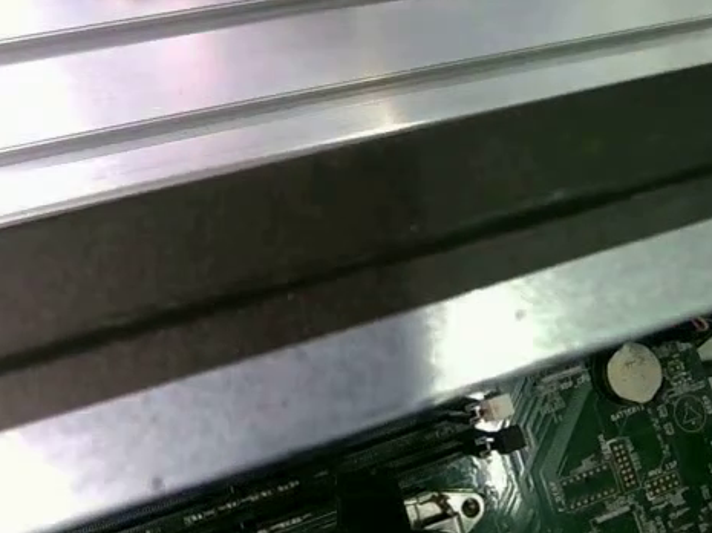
Operator: Is the point at column 372, row 39 out past 10 cm from the camera? Answer in JSON.
Robot: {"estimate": true}
Operator: What distance is the point at column 2, row 112 from the camera at, in cm? Answer in JSON.
Robot: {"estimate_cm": 20.1}
Operator: Of the two, the point at column 205, row 527 and the point at column 74, row 0, which is closest to the camera? Answer in JSON.
Robot: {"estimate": "point at column 205, row 527"}
Operator: Estimate the camera's range to the point at column 463, row 523. Answer in cm. Answer in JSON.
Robot: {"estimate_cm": 18.6}
Operator: Any idea how far the point at column 205, row 527 is from the point at column 104, row 86, in cm? Answer in JSON.
Robot: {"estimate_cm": 15.0}
